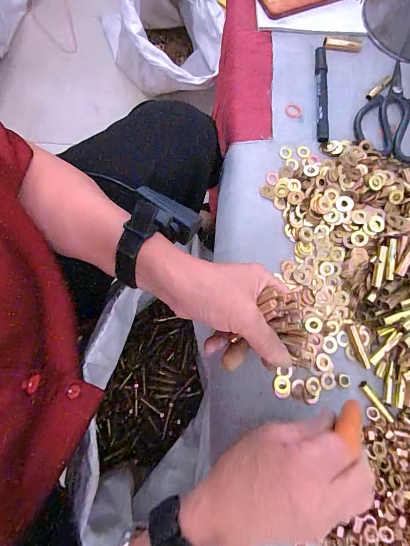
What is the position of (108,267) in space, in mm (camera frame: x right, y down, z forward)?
(-93, -11, 325)

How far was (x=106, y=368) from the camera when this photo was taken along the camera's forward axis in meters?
0.404

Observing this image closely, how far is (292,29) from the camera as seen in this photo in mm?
392

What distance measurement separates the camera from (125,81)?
77.3cm

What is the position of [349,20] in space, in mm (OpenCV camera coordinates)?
(196, -343, 392)

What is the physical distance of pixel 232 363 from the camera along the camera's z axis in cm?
31.5

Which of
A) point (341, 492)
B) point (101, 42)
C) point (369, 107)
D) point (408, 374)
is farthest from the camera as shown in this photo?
point (101, 42)

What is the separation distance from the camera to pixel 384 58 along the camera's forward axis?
1.278 feet

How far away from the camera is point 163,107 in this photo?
35.0 cm

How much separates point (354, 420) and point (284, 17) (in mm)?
464

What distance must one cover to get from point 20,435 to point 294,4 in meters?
0.551

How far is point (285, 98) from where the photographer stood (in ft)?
1.273

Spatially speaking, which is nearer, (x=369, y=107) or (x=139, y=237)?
(x=139, y=237)

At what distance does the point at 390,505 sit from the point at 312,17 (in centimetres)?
54.2

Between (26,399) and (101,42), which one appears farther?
(101,42)

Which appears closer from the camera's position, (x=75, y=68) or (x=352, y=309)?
(x=352, y=309)

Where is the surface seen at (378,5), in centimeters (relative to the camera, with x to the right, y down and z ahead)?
(22.7, -34.9, 37.3)

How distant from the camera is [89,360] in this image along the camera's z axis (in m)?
0.384

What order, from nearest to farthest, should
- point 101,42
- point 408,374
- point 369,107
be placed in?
point 408,374
point 369,107
point 101,42

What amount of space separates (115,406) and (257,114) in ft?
1.692

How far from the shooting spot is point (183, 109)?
35.4 cm

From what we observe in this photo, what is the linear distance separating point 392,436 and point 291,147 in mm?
313

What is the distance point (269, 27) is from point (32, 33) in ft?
2.520
